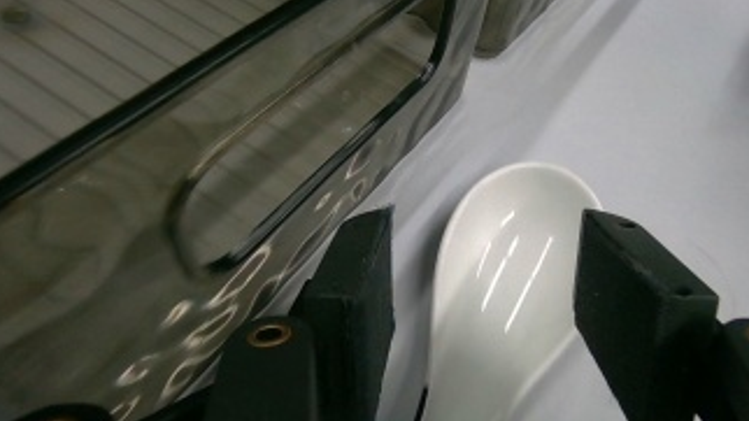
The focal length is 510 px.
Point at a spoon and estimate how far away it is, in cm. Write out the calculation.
Pixel: (505, 268)
Opposite edges: (433, 323), (563, 347)
Apparent size = sqrt((563 - 433)**2 + (347 - 323)**2) = 132 px
True size ~ 3.6 cm
Depth = focal length * true size / apparent size = 510 * 3.6 / 132 = 13.9 cm
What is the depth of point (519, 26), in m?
0.197
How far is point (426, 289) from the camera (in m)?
0.139
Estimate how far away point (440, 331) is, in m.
0.133
